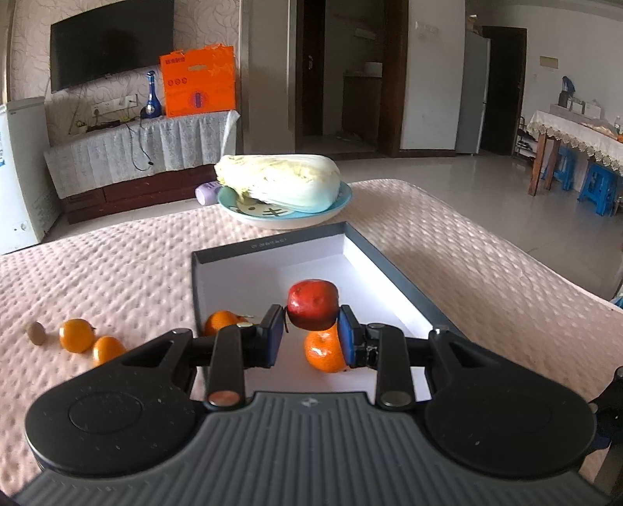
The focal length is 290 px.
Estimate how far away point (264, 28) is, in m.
1.585
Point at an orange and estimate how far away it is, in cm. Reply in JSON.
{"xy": [323, 352], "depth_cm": 19.0}
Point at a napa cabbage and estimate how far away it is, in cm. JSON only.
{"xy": [278, 177], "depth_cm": 39.8}
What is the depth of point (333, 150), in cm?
265.0
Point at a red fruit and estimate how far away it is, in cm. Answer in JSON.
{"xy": [313, 303], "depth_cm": 14.2}
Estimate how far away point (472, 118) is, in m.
2.716
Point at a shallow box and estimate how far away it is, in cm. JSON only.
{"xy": [268, 249], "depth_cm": 30.4}
